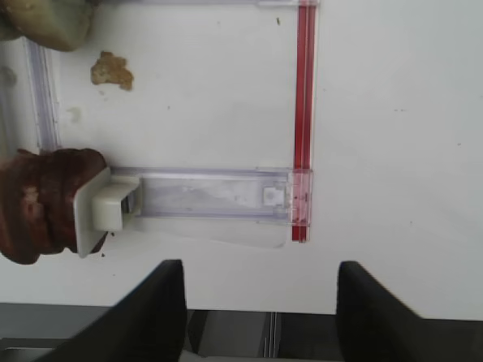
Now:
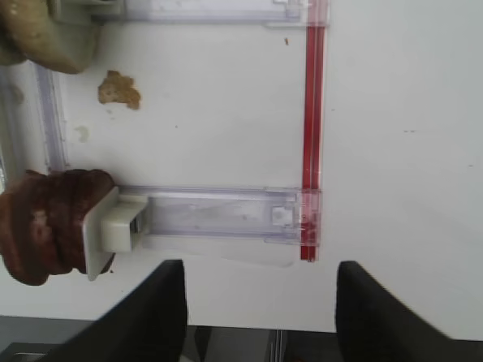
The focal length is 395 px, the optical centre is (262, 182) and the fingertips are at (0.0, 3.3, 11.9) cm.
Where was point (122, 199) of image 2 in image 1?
[114, 179]
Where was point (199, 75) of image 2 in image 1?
[191, 55]
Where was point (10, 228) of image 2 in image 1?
[1, 204]
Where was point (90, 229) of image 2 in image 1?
[81, 207]
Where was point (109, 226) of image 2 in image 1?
[100, 204]
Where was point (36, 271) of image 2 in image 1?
[27, 249]
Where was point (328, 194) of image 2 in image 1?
[319, 174]
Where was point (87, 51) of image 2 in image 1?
[80, 30]
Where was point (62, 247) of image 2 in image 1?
[53, 224]
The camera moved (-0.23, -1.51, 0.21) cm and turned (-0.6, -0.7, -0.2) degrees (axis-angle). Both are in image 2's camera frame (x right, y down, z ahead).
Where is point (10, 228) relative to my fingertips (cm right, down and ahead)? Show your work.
Match in image 1: (1, 204)
Lens distortion: small
With the camera's turn undone = (1, 204) rotated by (0.6, 0.7, 0.2) degrees = (8, 199)
Shift in y = 199 - 228 = -29 px
Pixels from centre = 199 - 182 = 17 px
Depth = (focal length * move down - pixels from centre * move ahead) / shift = (395 * (-1.51) - 17 * 0.21) / (-29) = (-596.45 - 3.57) / (-29) = -600.02 / (-29) = 20.7 cm
Right of the camera ≈ -13.0 cm
Down from the camera ≈ 2.4 cm
Offset = (right, down, depth) - fingertips = (-13.0, 2.4, 20.7) - (0.0, 3.3, 11.9) = (-13.0, -0.9, 8.8) cm
Would the fingertips close on that exact spot? no
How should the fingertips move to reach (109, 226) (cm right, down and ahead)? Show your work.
Match in image 1: (100, 204)
Lens distortion: small
With the camera's turn undone = (100, 204) rotated by (0.6, 0.7, 0.2) degrees = (106, 199)
Shift in y = 199 - 226 = -27 px
Pixels from centre = 199 - 182 = 17 px
Depth = (focal length * move down - pixels from centre * move ahead) / shift = (395 * (-1.51) - 17 * 0.21) / (-27) = (-596.45 - 3.57) / (-27) = -600.02 / (-27) = 22.2 cm
Right of the camera = (x - centre x) * depth / focal length = (109 - 262) * 22.2 / 395 = -8.6 cm
Down from the camera = (y - centre y) * depth / focal length = (226 - 182) * 22.2 / 395 = 2.5 cm
Offset = (right, down, depth) - fingertips = (-8.6, 2.5, 22.2) - (0.0, 3.3, 11.9) = (-8.6, -0.8, 10.3) cm
Would the fingertips close on that exact spot? no
